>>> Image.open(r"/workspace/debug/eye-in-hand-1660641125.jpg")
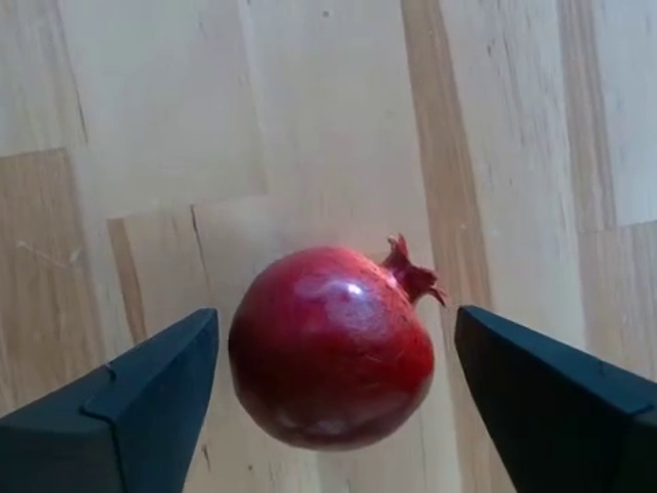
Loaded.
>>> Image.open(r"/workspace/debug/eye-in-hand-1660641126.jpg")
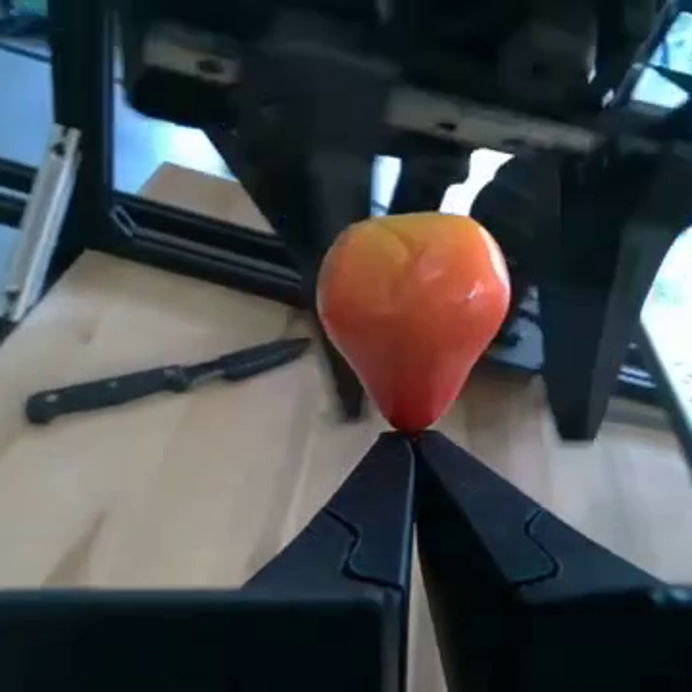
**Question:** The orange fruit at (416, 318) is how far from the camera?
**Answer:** 9.3 centimetres

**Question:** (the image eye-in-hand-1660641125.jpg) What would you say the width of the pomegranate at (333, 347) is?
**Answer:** 4.8 centimetres

